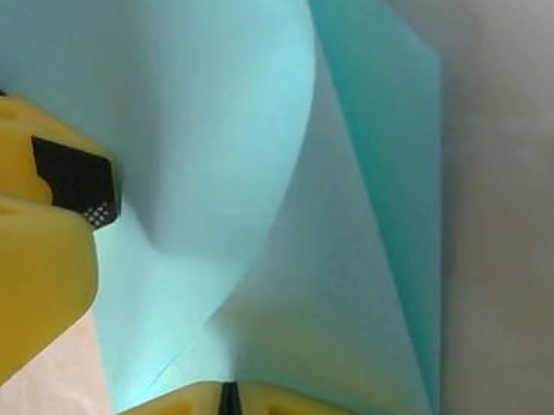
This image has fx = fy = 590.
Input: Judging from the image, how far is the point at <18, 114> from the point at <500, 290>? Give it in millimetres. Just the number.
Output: 102
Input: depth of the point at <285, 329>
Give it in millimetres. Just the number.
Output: 90
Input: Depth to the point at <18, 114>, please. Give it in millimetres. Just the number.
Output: 123
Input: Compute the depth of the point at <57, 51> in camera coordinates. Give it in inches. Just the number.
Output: 5.0
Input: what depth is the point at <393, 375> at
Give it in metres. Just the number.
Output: 0.079
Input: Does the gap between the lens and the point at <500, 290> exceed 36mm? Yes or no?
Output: yes
